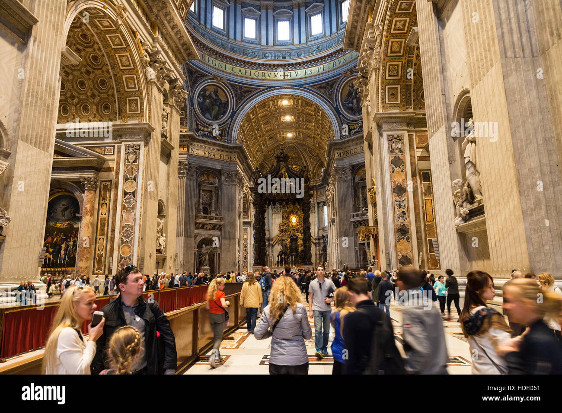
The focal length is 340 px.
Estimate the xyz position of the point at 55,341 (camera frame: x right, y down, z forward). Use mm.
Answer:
(-1177, 704, 1762)

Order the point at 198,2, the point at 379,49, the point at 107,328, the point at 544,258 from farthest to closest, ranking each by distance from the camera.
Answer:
the point at 198,2, the point at 379,49, the point at 544,258, the point at 107,328

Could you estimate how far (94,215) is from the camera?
40.9 ft

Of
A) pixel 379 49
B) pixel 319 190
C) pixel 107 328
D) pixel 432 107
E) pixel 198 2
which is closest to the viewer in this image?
pixel 107 328

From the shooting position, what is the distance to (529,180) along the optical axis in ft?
15.4

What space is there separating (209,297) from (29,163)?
4.89m

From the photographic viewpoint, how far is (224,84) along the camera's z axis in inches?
1120

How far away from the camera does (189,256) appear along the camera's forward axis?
25.1 m

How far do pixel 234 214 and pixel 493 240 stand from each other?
24.0 meters

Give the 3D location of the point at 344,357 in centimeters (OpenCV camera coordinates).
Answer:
(45, 107, 240)

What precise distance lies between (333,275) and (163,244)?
23.3 ft

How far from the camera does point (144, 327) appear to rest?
7.59ft

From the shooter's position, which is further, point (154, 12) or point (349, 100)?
point (349, 100)

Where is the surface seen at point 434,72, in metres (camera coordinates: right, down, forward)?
(3.41, -2.98, 7.48)

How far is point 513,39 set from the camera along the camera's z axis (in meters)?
5.12

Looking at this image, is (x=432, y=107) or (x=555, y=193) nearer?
(x=555, y=193)

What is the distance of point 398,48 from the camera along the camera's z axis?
1193 cm

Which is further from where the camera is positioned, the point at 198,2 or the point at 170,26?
the point at 198,2

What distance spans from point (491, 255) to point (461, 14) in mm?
4564

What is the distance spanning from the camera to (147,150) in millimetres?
12727

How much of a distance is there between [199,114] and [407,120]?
1948 cm

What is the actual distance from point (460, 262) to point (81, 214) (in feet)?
40.7

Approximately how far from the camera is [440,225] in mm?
7449
